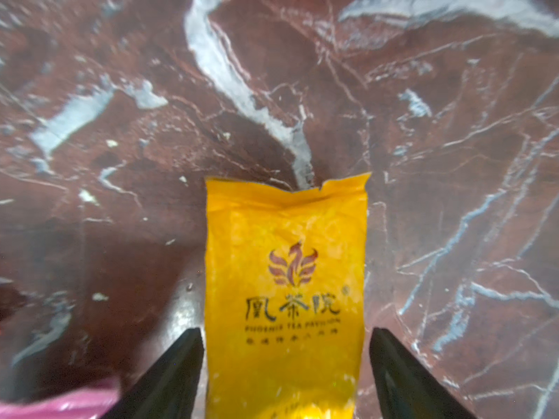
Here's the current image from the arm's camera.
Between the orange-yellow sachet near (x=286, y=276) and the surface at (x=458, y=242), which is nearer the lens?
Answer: the orange-yellow sachet near (x=286, y=276)
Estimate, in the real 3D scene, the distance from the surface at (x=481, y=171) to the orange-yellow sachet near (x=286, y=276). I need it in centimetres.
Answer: 10.3cm
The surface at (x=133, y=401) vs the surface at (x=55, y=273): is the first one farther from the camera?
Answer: no
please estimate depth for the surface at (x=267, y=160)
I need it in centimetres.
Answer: 9.7cm
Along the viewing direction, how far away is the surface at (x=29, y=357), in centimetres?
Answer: 10.5cm
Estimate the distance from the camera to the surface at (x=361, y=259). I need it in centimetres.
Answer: 8.1cm
